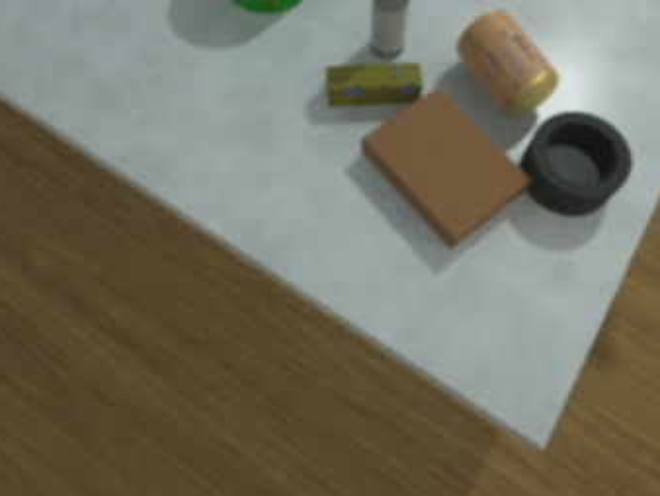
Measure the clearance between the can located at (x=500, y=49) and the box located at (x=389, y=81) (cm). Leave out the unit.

5

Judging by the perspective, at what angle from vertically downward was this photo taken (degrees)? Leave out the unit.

21

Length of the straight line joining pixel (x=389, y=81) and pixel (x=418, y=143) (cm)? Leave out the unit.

9

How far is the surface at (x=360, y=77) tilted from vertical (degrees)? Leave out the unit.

89

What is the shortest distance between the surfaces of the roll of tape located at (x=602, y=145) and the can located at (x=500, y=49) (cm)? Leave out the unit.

3

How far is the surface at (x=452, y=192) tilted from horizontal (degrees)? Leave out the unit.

0

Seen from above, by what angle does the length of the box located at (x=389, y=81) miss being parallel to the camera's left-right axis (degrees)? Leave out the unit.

3

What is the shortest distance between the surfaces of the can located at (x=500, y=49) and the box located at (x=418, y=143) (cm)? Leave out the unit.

4

